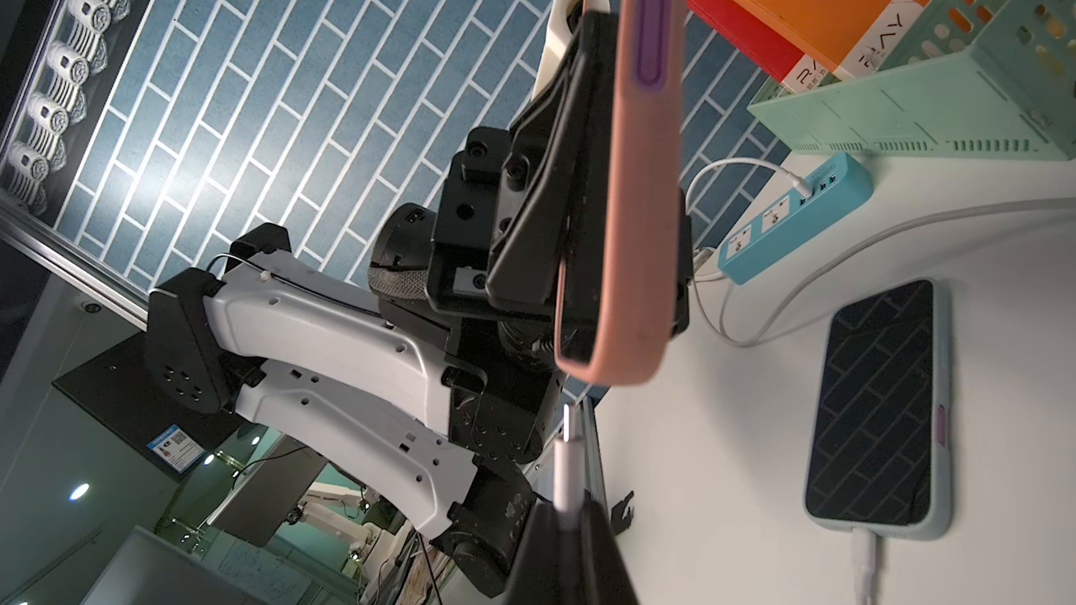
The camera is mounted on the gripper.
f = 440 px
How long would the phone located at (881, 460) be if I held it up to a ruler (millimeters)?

My estimate is 143 mm.

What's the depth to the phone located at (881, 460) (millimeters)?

About 230 mm from the camera.

